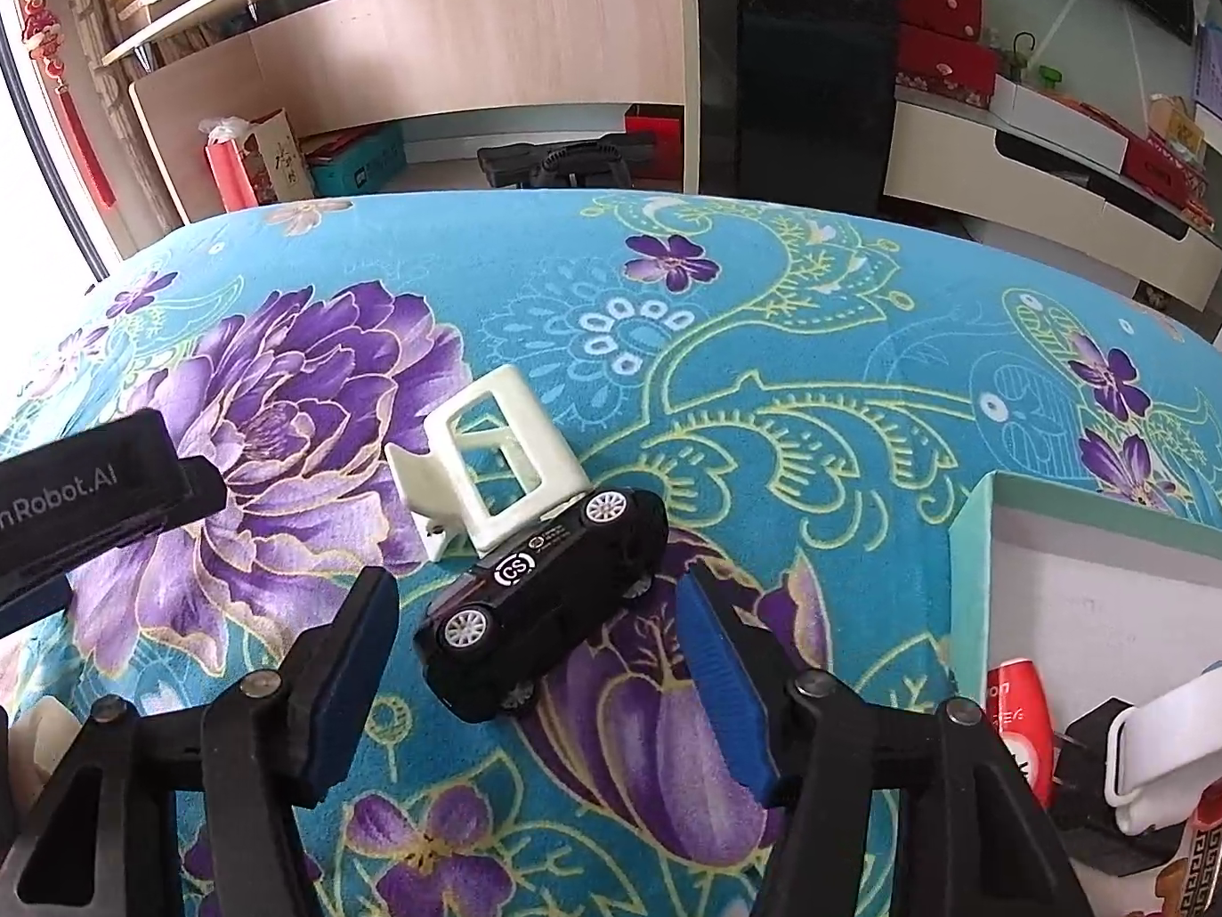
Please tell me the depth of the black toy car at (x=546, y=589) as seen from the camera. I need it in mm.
121
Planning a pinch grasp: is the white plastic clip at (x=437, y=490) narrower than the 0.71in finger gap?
no
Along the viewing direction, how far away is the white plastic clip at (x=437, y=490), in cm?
14.6
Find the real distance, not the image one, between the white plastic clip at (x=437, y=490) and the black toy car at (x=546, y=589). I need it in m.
0.043
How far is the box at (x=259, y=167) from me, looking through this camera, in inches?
42.1
